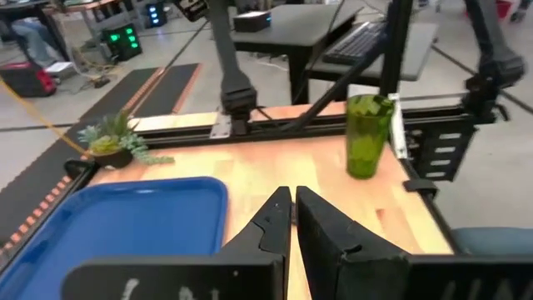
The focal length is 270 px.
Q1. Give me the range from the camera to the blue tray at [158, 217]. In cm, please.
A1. 52.8 cm

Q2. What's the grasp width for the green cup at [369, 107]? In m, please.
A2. 0.074 m

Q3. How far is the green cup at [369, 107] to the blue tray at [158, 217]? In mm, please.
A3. 458 mm

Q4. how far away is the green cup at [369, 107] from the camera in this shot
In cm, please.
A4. 50.7 cm

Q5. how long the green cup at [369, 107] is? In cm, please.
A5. 16.6 cm

